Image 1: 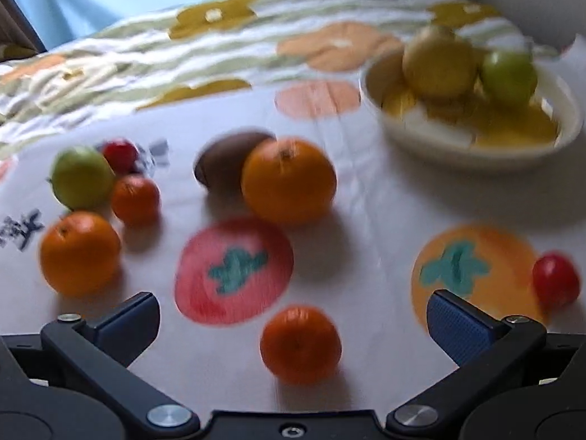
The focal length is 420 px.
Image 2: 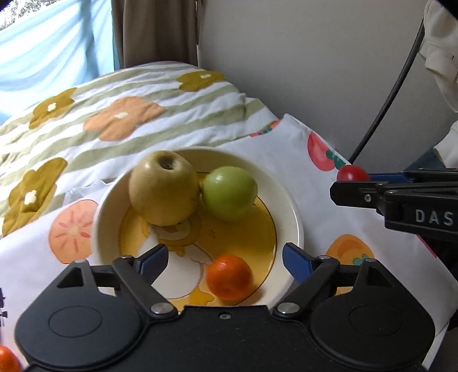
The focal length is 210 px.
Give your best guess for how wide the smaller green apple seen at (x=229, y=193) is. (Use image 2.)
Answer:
About 0.053 m.
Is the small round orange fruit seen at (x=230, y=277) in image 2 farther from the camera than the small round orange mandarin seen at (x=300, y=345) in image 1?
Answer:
No.
